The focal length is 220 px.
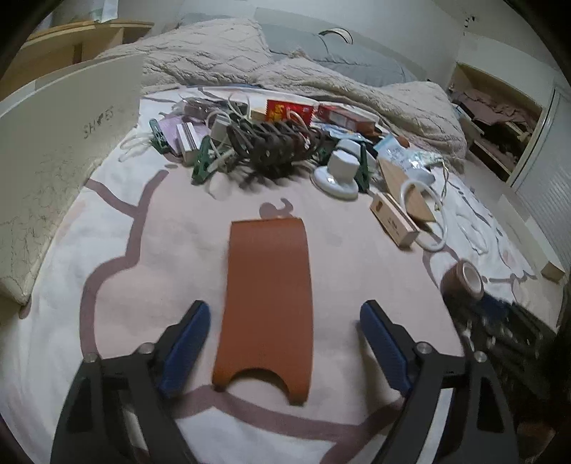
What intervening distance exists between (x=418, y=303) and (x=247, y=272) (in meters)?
0.126

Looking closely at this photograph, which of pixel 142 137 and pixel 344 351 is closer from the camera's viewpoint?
pixel 344 351

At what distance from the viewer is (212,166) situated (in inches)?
7.26

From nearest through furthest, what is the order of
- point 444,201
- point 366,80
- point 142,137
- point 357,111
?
point 142,137 < point 444,201 < point 357,111 < point 366,80

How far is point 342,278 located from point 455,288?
105mm

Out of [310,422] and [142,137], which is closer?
[310,422]

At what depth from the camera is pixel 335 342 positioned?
0.110 m

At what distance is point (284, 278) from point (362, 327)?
2.06 inches

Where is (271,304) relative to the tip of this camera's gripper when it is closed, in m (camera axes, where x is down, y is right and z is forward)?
(-0.006, -0.006, -0.026)

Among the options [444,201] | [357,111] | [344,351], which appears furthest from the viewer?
[357,111]

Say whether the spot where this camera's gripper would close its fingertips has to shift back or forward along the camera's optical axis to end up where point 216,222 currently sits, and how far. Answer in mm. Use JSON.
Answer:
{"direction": "forward", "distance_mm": 23}

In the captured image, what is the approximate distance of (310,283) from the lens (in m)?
0.111

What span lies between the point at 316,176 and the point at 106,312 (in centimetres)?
20.8

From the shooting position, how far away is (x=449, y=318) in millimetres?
132

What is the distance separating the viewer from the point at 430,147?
447mm

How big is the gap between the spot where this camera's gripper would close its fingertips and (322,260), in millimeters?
41

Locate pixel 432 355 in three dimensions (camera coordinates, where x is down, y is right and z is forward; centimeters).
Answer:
(4.2, 5.6, 6.0)

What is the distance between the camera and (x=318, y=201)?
0.637ft

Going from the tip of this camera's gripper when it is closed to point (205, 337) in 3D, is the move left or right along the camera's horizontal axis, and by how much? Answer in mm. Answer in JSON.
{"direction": "left", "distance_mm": 39}

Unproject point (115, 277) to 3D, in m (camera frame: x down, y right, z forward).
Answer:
(0.020, -0.103, 0.105)

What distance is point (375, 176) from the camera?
24.2 cm

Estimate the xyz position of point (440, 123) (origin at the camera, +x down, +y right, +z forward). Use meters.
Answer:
(-0.339, 0.440, 0.425)

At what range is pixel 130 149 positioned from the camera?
0.191 meters

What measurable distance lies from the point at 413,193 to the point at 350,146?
0.090 metres

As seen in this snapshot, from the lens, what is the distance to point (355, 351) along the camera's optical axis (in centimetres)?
10.8

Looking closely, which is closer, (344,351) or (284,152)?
(344,351)

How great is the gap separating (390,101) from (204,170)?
0.561 metres
